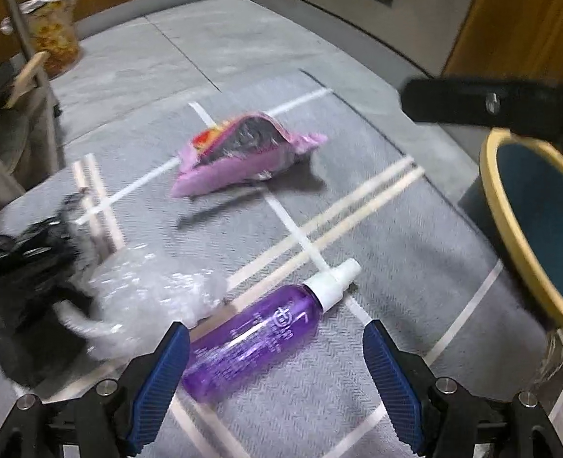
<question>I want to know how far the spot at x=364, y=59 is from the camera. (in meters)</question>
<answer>approx. 0.778 meters</answer>
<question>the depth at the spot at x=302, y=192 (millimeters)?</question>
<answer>approx. 234 millimeters</answer>
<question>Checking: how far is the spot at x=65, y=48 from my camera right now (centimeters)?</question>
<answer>approx. 67.8 centimeters</answer>
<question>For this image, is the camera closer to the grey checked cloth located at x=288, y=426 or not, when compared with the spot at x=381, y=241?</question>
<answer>yes</answer>
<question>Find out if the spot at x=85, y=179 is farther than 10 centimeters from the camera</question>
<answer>yes</answer>
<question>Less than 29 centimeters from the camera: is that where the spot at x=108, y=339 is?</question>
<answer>yes</answer>
